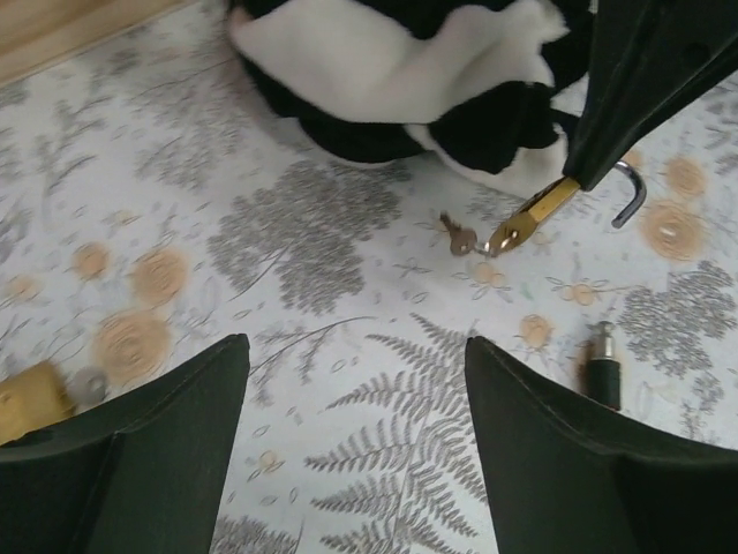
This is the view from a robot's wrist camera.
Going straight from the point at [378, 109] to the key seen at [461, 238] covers 0.090 m.
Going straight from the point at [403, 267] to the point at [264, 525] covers 0.152 m.
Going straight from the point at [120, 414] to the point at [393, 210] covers 0.229 m.
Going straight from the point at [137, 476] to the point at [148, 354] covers 0.197 m.
